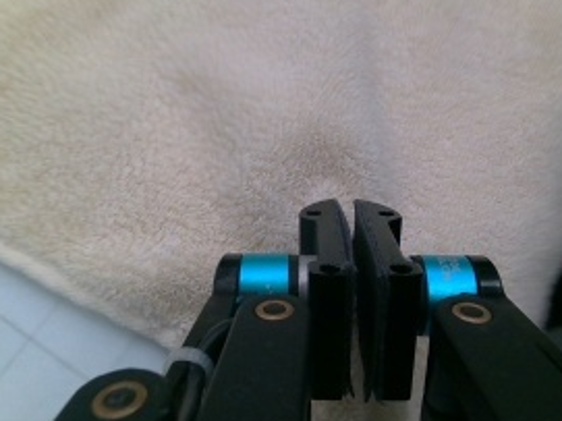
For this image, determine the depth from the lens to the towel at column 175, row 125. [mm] about 152 mm
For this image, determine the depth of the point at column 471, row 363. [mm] about 60 mm
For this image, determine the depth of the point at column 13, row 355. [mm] about 120 mm
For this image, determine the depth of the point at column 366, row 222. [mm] about 99 mm
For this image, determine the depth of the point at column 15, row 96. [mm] about 162 mm
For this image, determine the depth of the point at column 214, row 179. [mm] about 143 mm
